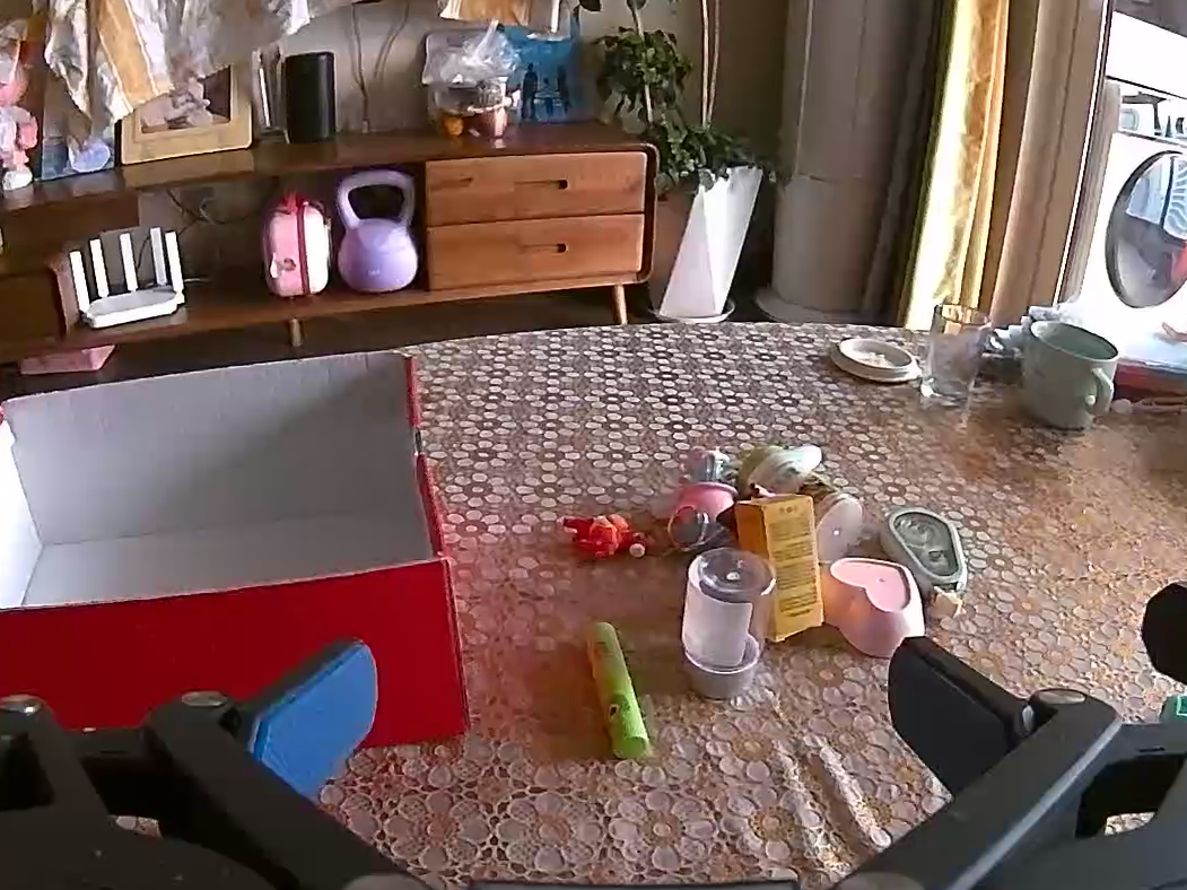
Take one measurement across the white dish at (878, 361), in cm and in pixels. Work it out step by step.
Real span ≈ 8.5 cm
Edge pixels: (831, 353), (920, 367)
Span in pixels = √((920 - 831)² + (367 - 353)²) = 90 px
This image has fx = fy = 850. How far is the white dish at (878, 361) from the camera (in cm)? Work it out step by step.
Depth = focal length × real span / span in pixels = 850 × 8.5 / 90 = 80.3 cm
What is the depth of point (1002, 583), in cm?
49.5
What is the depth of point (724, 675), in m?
0.398
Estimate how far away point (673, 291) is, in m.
2.050
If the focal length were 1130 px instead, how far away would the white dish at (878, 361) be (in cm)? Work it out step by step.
Depth = focal length × real span / span in pixels = 1130 × 8.5 / 90 = 106.7 cm
